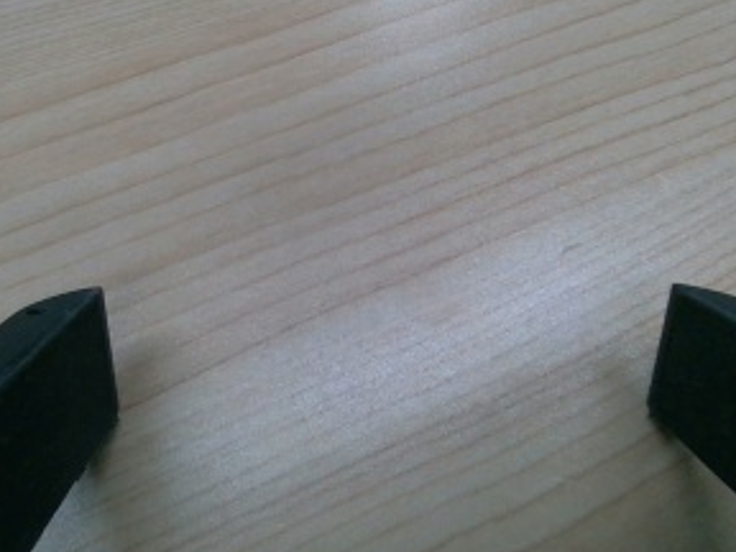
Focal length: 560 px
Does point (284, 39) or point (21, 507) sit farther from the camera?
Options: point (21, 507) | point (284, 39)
point (284, 39)
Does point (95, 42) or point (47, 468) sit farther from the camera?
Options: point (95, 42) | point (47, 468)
point (95, 42)
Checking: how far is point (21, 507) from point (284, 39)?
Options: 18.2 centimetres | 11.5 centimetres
11.5 centimetres
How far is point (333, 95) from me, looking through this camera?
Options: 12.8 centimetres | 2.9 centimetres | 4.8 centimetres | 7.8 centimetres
12.8 centimetres
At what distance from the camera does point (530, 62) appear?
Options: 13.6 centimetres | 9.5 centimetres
13.6 centimetres
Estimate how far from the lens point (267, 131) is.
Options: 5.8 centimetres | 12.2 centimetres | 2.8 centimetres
12.2 centimetres
